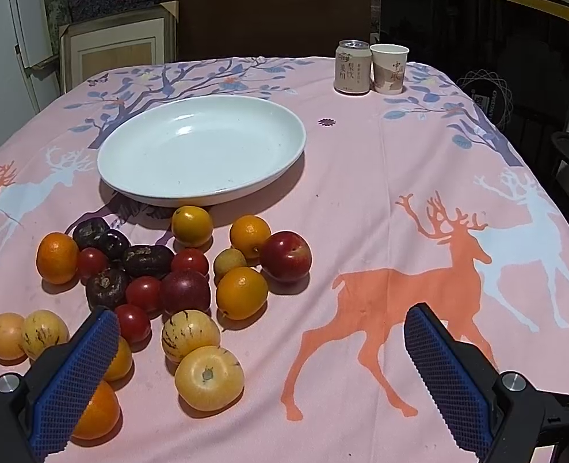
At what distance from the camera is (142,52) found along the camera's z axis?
1338mm

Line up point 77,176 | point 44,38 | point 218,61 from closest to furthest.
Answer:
point 77,176, point 218,61, point 44,38

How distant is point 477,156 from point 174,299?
416 mm

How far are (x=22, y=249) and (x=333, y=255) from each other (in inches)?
12.97

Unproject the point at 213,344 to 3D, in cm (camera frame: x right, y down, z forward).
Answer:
(-4.6, 7.5, 22.3)

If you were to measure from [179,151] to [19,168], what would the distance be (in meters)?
0.268

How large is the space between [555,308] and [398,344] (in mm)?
157

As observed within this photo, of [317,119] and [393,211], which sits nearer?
[393,211]

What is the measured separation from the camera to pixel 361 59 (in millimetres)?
548

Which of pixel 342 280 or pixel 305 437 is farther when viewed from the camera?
pixel 342 280

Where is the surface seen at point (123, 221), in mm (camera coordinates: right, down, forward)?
(-171, -8, 349)

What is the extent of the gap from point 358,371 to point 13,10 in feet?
6.033

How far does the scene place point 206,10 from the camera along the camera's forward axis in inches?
50.13

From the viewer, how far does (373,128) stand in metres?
0.492

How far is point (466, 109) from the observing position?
524mm

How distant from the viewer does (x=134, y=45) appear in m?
1.322

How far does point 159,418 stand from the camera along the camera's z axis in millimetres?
201

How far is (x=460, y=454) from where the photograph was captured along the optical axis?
0.569 feet

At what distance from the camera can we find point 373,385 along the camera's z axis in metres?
0.220

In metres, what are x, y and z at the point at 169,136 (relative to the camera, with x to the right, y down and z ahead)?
(-0.162, -0.133, 0.470)

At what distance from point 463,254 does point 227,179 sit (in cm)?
26.1

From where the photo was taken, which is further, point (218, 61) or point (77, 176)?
point (218, 61)

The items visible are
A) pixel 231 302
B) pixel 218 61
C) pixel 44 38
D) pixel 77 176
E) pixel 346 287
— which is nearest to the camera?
pixel 231 302
